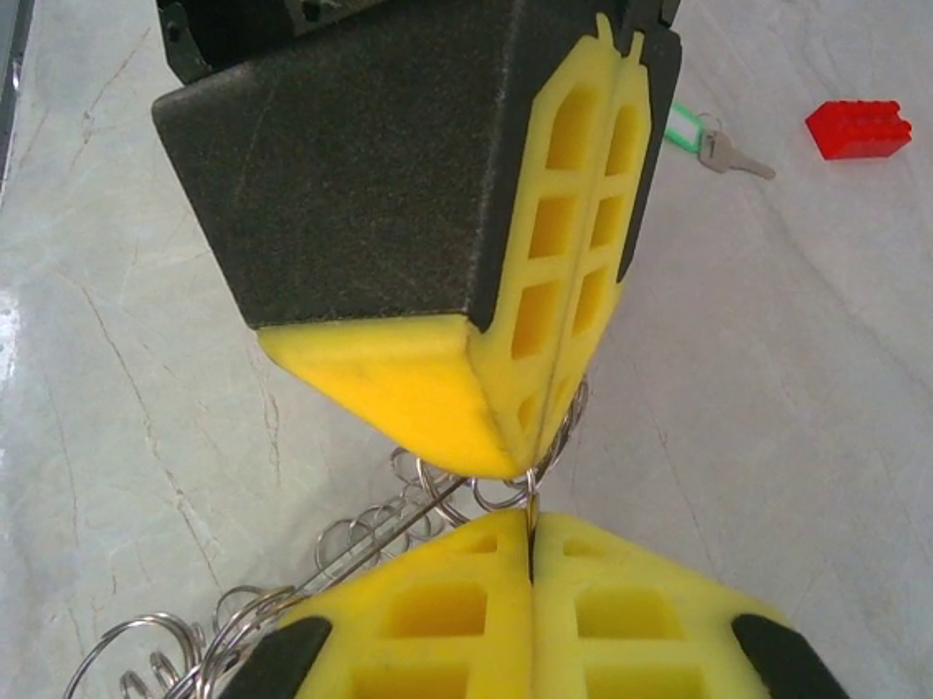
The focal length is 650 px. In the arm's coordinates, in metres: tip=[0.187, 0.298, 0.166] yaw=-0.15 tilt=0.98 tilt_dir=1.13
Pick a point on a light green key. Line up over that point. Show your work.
Light green key: at (694, 137)
Where the gripper would land: (357, 594)
Error right in the image ≈ 0.162 m
Error up in the image ≈ 0.239 m
Image right, in the arm's axes = (cos(yaw), sin(yaw)) = (cos(-0.15), sin(-0.15)) = (0.989, -0.149)
Image up, in the arm's axes = (-sin(yaw), cos(yaw)) = (0.149, 0.989)
Move = error right × image right + error up × image up = 0.162 × (0.989, -0.149) + 0.239 × (0.149, 0.989) = (0.196, 0.212) m
Goal = tip + move = (0.187, 0.298) + (0.196, 0.212) = (0.383, 0.510) m
Distance to move = √(0.196² + 0.212²) = 0.289 m
Lined up before moving (within 0.02 m)? 0.289 ≥ 0.02, so no
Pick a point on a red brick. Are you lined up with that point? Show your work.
Red brick: at (859, 129)
Where the gripper would land: (357, 594)
Error right in the image ≈ 0.274 m
Error up in the image ≈ 0.265 m
Image right, in the arm's axes = (cos(yaw), sin(yaw)) = (cos(-0.15), sin(-0.15)) = (0.989, -0.149)
Image up, in the arm's axes = (-sin(yaw), cos(yaw)) = (0.149, 0.989)
Move = error right × image right + error up × image up = 0.274 × (0.989, -0.149) + 0.265 × (0.149, 0.989) = (0.310, 0.221) m
Goal = tip + move = (0.187, 0.298) + (0.310, 0.221) = (0.497, 0.519) m
Distance to move = √(0.310² + 0.221²) = 0.381 m
Lined up (within 0.02 m)? 0.381 ≥ 0.02, so no
